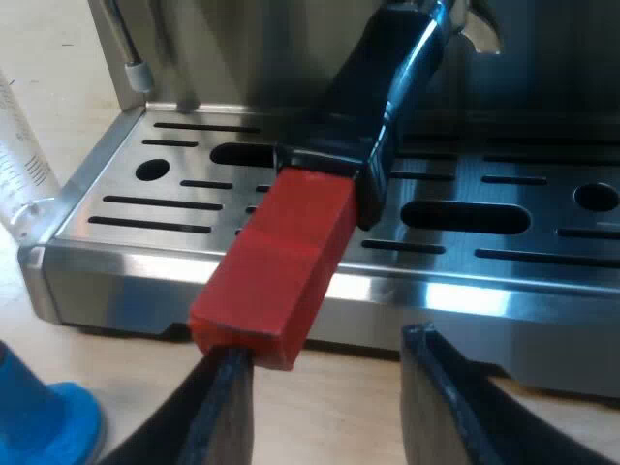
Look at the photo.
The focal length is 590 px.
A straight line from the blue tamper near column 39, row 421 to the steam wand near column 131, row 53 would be 19.1 cm long.
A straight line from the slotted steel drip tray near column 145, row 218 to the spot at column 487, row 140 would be 17.6 cm long.
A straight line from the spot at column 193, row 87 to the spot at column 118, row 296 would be 13.5 cm long.
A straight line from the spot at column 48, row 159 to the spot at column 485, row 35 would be 33.2 cm long.
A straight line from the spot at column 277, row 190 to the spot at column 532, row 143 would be 19.2 cm long.
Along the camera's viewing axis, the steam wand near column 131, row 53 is 32.1 cm out.
